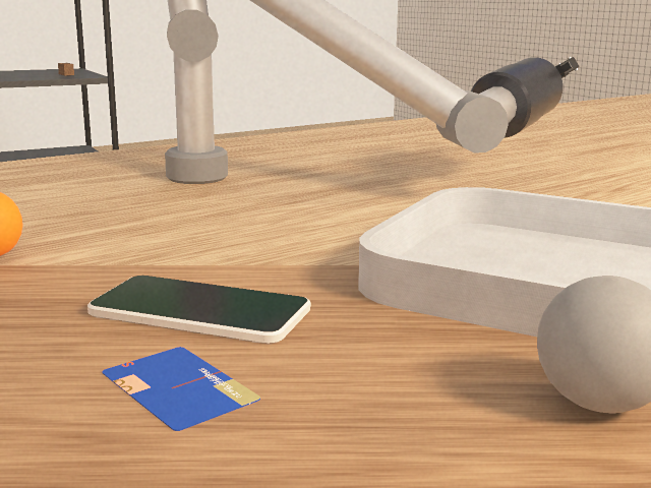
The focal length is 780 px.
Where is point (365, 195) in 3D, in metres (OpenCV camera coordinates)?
(0.045, -0.054, 0.874)

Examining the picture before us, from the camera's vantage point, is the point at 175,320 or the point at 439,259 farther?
the point at 439,259

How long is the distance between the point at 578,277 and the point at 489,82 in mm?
322

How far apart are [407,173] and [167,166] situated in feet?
0.979

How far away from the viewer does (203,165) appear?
35.81 inches

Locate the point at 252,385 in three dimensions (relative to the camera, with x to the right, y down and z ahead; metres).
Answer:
(-0.041, 0.080, 0.441)

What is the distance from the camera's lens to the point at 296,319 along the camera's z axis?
0.519 m

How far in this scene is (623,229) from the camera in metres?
0.696

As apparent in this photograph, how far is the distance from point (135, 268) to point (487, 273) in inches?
11.14

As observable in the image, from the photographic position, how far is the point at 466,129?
78.3 cm

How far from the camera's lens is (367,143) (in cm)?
118.8

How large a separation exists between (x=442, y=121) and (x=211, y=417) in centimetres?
49.0

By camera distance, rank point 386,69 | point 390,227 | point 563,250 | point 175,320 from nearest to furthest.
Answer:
point 175,320 < point 390,227 < point 563,250 < point 386,69

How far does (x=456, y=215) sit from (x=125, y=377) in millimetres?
401

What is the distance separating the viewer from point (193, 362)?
46.6 centimetres

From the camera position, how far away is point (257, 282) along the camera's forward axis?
60.2cm

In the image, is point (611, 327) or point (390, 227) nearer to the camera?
point (611, 327)

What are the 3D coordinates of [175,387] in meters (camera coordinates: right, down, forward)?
(-0.084, 0.080, 0.436)

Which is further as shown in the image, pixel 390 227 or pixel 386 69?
pixel 386 69

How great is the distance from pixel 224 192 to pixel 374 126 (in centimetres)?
53.1

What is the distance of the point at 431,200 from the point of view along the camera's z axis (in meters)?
0.706

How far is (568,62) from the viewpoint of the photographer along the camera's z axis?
91.2 cm

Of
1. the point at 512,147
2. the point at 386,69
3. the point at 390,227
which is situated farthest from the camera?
the point at 512,147
